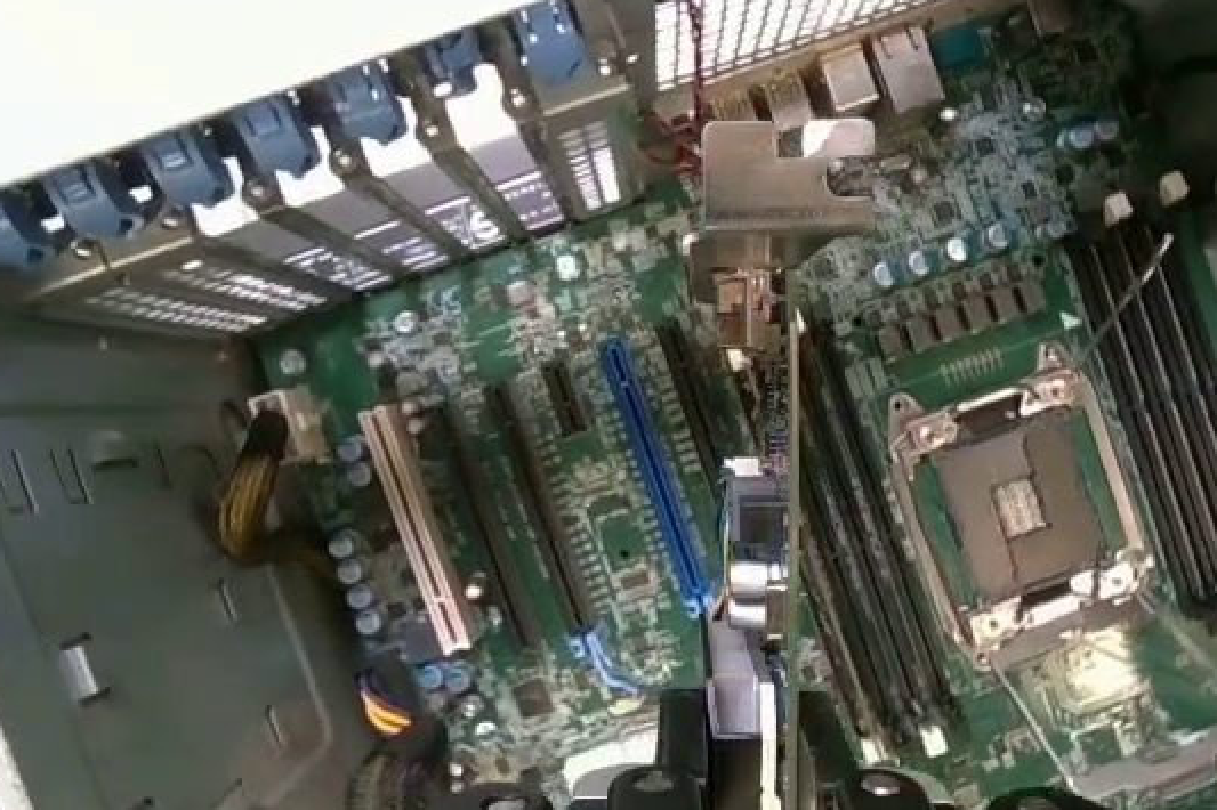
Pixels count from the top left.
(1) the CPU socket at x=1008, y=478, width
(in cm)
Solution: approximately 7.9 cm
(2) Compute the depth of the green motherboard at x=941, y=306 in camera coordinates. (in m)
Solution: approximately 0.308 m
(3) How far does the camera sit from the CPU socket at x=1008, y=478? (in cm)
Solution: approximately 31.0 cm
